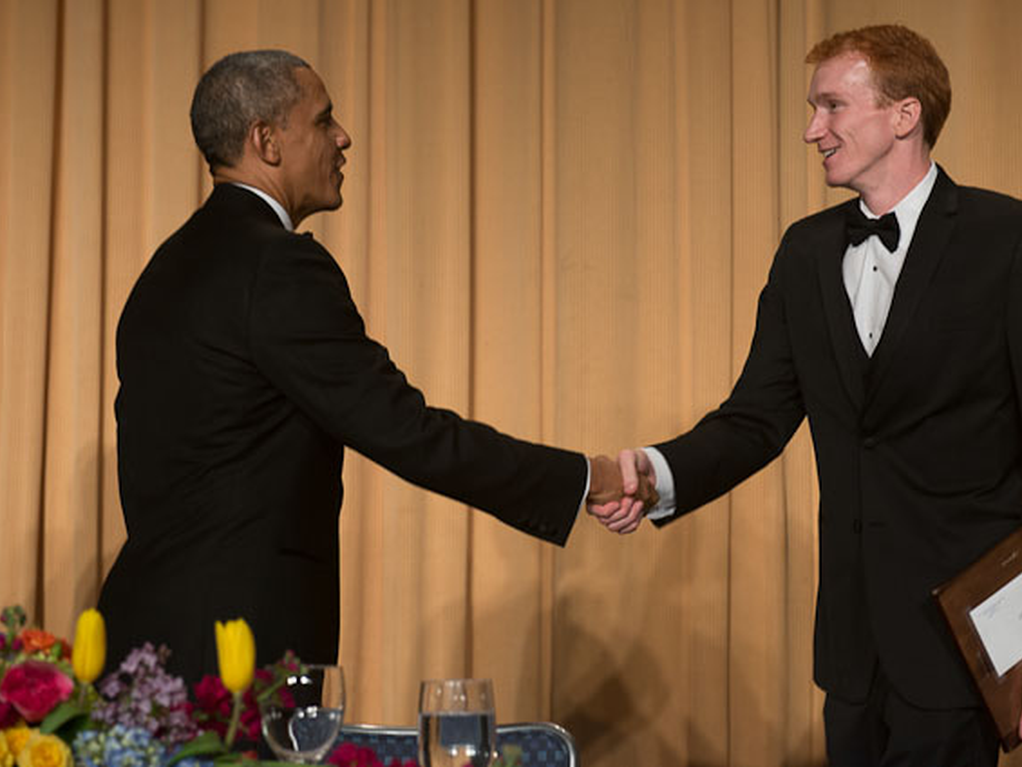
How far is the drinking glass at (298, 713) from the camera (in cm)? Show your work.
Edge pixels: (303, 664), (303, 763)
Physical span ≈ 9.8 cm
Apparent span = 763 − 664 = 99 px
Focal length ≈ 2890 px
Depth = focal length × physical span / apparent span = 2890 × 9.8 / 99 = 286.1 cm
